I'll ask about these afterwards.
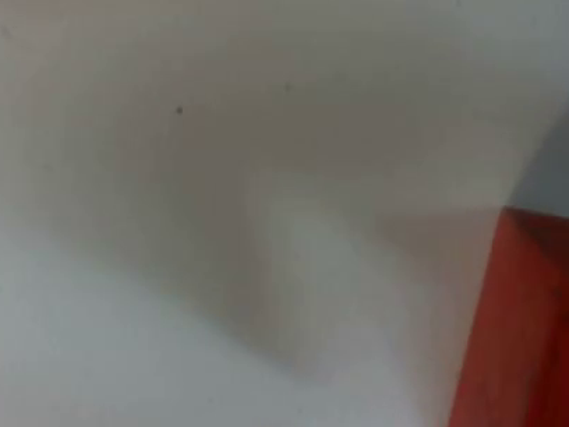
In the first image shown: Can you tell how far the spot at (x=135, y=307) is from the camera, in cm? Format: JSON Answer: {"estimate_cm": 15.5}
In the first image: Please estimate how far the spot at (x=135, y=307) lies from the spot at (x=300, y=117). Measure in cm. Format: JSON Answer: {"estimate_cm": 4.5}
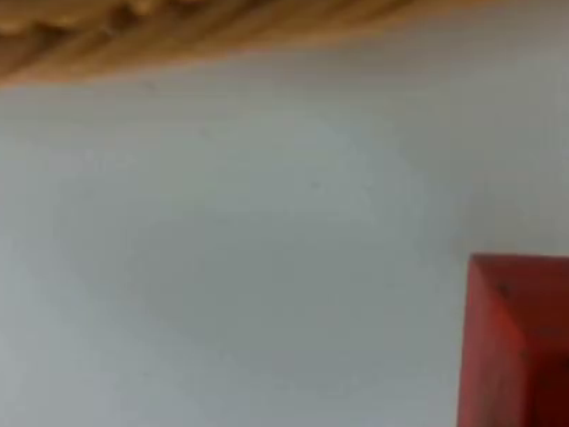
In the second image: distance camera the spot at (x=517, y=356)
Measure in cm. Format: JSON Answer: {"estimate_cm": 9.6}
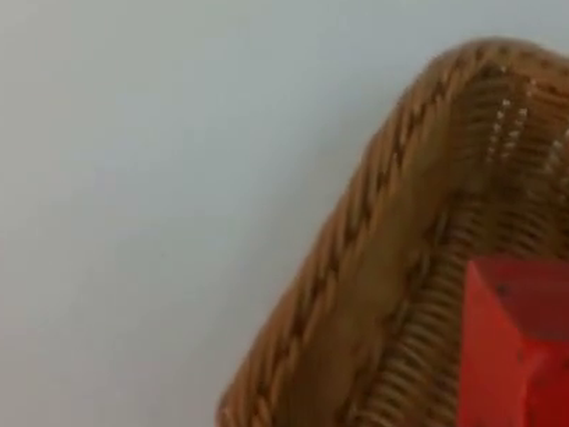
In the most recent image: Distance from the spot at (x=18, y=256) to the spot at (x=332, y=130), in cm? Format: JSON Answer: {"estimate_cm": 13.6}
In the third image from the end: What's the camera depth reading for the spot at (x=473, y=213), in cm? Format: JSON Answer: {"estimate_cm": 14.4}
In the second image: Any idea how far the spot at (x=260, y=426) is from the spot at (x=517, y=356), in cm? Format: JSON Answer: {"estimate_cm": 13.5}
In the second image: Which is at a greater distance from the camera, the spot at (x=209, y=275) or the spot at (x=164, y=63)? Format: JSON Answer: {"estimate": "spot at (x=209, y=275)"}
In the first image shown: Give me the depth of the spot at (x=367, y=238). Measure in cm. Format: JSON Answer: {"estimate_cm": 14.7}
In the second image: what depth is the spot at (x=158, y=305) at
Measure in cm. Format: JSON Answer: {"estimate_cm": 22.4}
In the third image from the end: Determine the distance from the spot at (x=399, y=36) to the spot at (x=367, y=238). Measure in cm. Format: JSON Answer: {"estimate_cm": 3.4}
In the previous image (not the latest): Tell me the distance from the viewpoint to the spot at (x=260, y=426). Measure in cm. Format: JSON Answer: {"estimate_cm": 22.0}
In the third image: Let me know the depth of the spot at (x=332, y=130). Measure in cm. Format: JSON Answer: {"estimate_cm": 36.3}
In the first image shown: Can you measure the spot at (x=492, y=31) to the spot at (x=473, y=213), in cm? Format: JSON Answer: {"estimate_cm": 3.0}
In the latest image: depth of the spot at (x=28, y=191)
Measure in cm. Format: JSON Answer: {"estimate_cm": 34.7}
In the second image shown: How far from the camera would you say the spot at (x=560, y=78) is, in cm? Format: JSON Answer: {"estimate_cm": 19.6}
